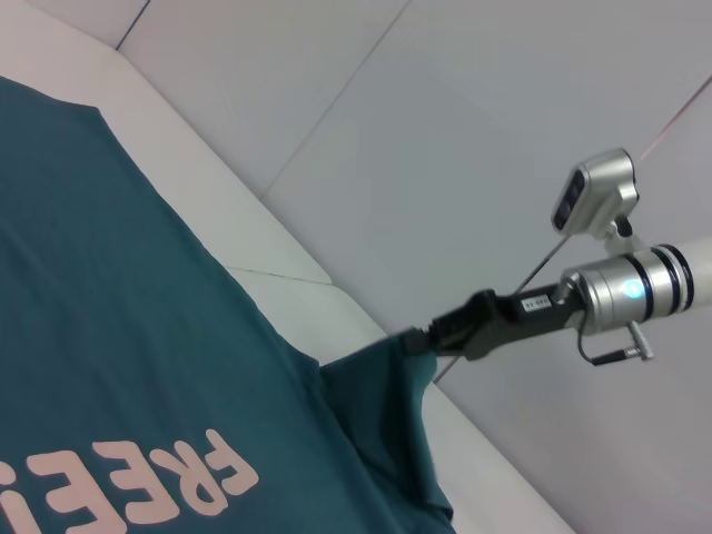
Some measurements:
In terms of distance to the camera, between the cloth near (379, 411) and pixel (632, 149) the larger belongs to pixel (632, 149).
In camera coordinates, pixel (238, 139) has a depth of one thousand thirty-one millimetres.
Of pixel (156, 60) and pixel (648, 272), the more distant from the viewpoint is pixel (156, 60).
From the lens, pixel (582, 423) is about eight hundred eleven millimetres away.
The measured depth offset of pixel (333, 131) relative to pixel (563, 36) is one hundred forty millimetres.
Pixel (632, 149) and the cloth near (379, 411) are four hundred fifty-nine millimetres apart.
